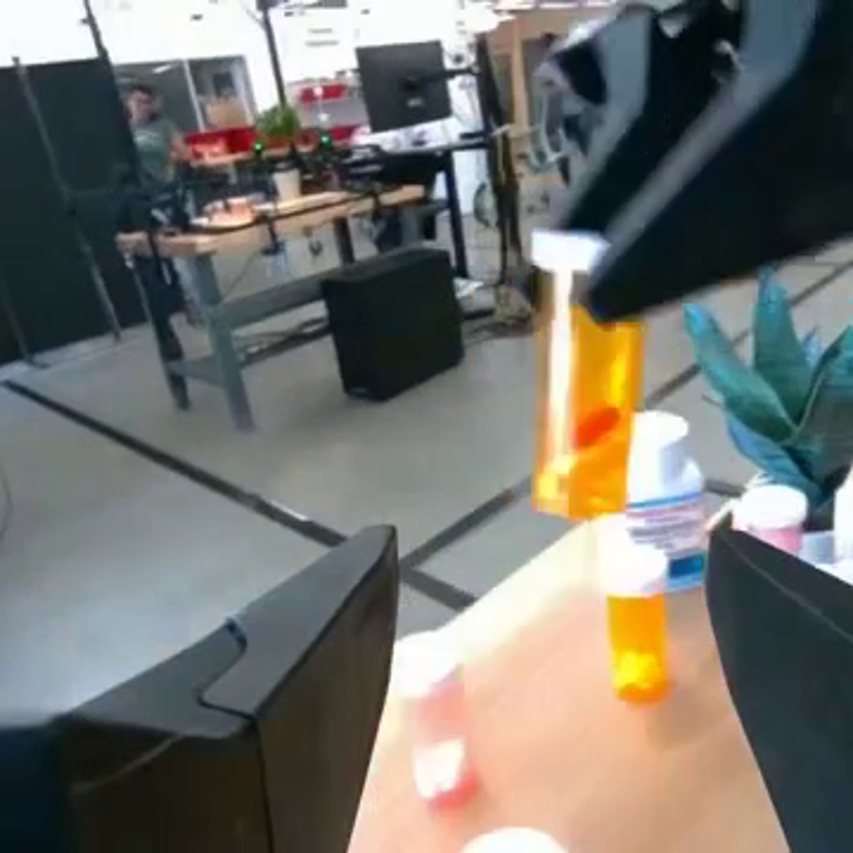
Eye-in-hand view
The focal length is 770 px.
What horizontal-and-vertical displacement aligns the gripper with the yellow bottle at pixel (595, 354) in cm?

1.0 centimeters right, then 1.6 centimeters up

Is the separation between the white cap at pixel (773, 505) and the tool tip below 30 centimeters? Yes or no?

yes

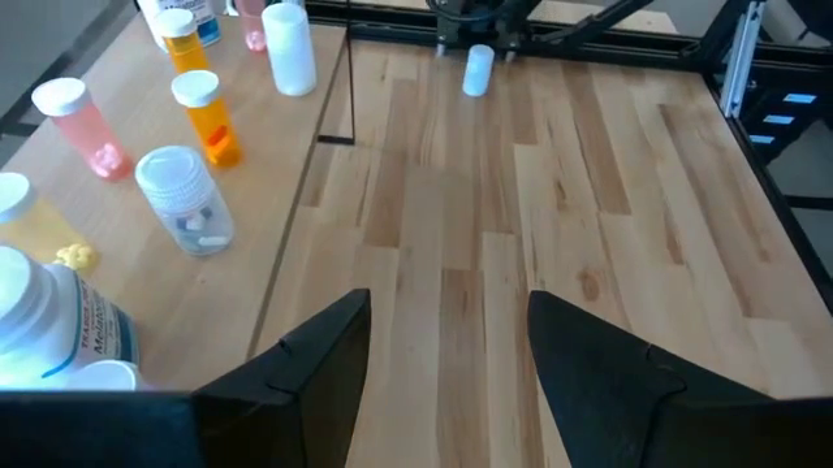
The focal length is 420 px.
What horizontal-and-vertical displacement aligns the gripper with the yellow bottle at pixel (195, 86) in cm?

14.7 centimeters left, then 5.5 centimeters up

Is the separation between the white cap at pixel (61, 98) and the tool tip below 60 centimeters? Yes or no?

yes

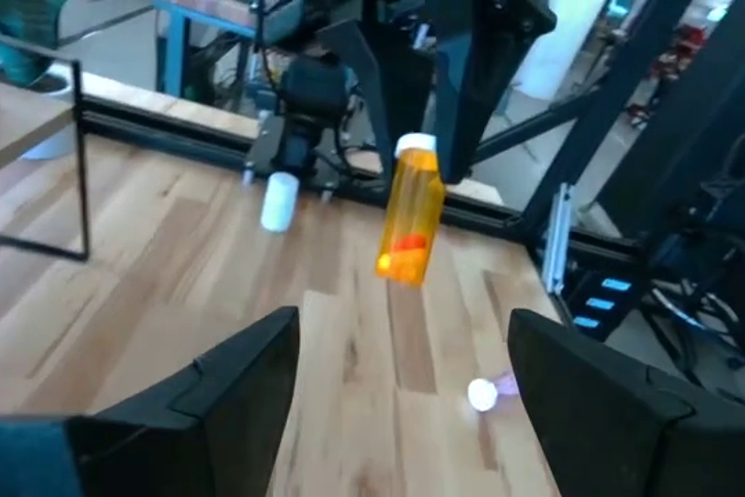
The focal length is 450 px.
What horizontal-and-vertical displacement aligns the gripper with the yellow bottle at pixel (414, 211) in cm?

0.5 centimeters right, then 1.2 centimeters up

